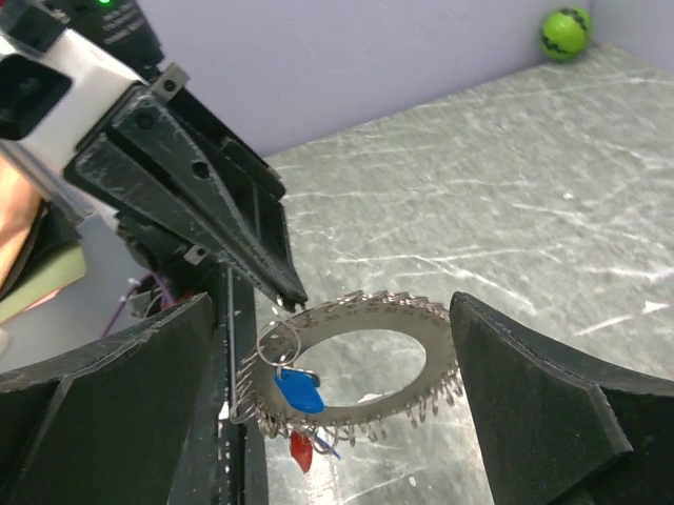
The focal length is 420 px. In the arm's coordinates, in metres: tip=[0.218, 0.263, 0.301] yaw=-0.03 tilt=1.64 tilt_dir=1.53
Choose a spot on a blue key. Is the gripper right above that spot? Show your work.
Blue key: pixel (298, 384)
Where the gripper would land: (417, 499)
Error right in the picture ≈ -0.046 m
Error up in the picture ≈ 0.019 m
Picture right, in the arm's axes = (cos(yaw), sin(yaw)) = (cos(-0.03), sin(-0.03)) = (1.000, -0.030)
Picture up, in the arm's axes = (-sin(yaw), cos(yaw)) = (0.030, 1.000)
Move = error right × picture right + error up × picture up = -0.046 × (1.000, -0.030) + 0.019 × (0.030, 1.000) = (-0.045, 0.020) m
Target = tip + move = (0.218, 0.263) + (-0.045, 0.020) = (0.173, 0.283) m
Distance to move = √((-0.045)² + 0.020²) = 0.049 m
Lined up (within 0.02 m)? 0.049 ≥ 0.02, so no
